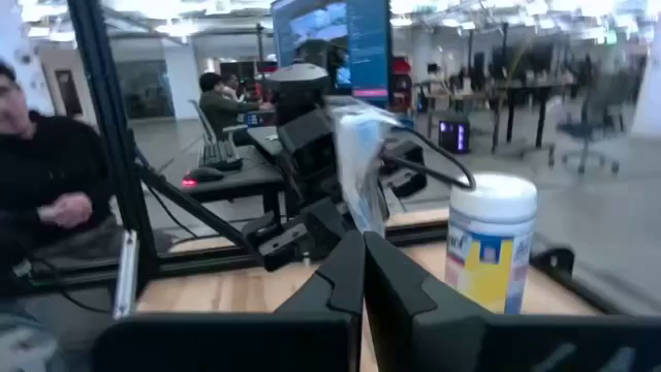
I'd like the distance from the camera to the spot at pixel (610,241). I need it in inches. 94.8 inches.
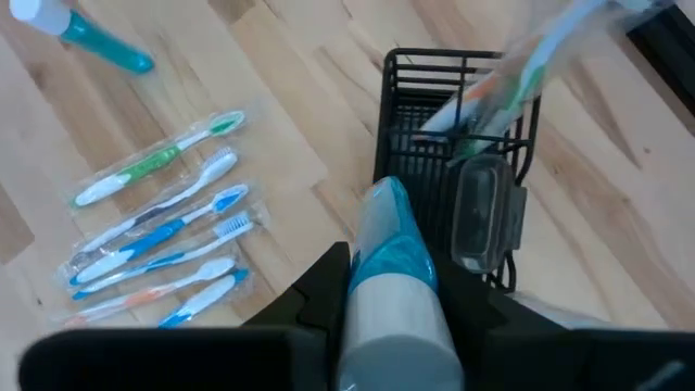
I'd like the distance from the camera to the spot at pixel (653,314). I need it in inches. 9.7 inches.
